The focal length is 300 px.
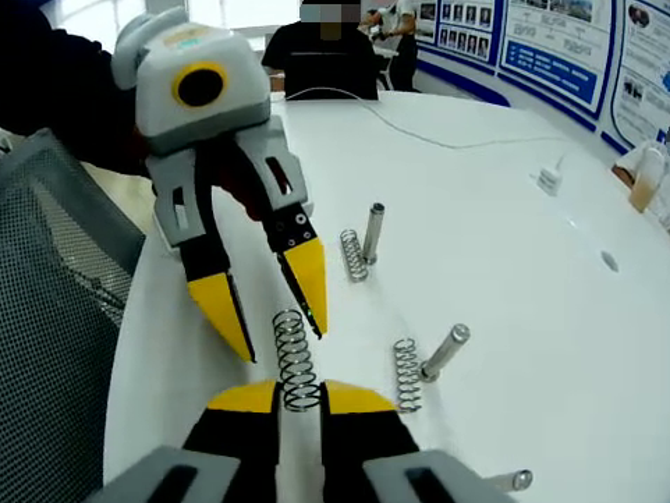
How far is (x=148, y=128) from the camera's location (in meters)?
0.121

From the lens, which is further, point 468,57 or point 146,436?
point 468,57

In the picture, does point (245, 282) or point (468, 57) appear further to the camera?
point (468, 57)

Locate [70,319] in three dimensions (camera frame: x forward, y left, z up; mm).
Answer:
(161, 211, -58)

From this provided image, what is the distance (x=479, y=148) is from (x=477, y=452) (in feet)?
1.652

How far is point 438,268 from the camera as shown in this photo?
0.262 metres

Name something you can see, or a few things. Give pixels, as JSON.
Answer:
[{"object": "spring", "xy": [293, 364]}]

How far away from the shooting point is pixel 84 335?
171 millimetres

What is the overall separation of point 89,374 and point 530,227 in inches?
19.57

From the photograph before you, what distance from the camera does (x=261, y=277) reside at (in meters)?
0.241

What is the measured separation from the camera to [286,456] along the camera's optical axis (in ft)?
0.471

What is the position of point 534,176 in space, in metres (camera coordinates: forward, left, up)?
(0.435, -0.368, 0.131)

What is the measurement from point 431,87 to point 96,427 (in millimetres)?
4066

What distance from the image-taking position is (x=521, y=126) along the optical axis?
68.0 cm

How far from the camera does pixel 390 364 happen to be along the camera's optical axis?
0.638ft

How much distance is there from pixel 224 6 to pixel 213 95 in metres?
4.378

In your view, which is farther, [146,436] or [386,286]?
[386,286]

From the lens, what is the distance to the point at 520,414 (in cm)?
16.2
